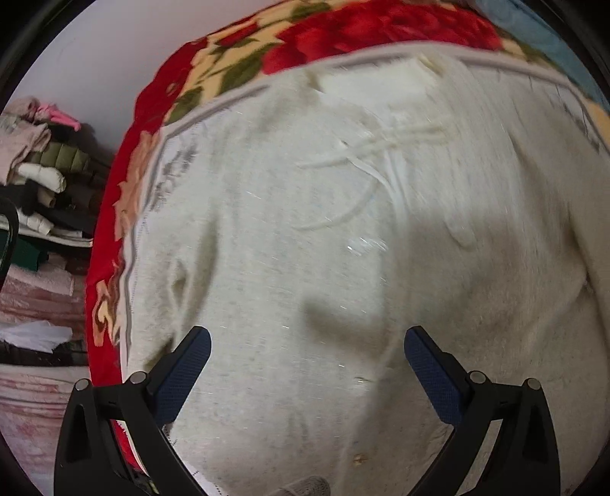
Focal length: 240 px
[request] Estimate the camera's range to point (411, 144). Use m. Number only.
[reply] 0.175
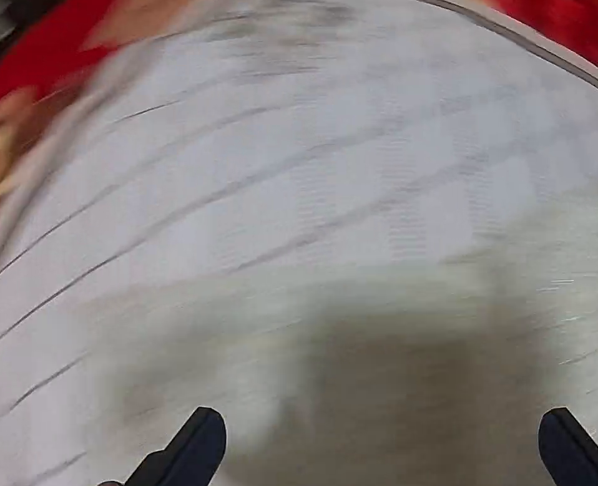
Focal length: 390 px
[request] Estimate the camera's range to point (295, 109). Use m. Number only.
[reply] 0.281
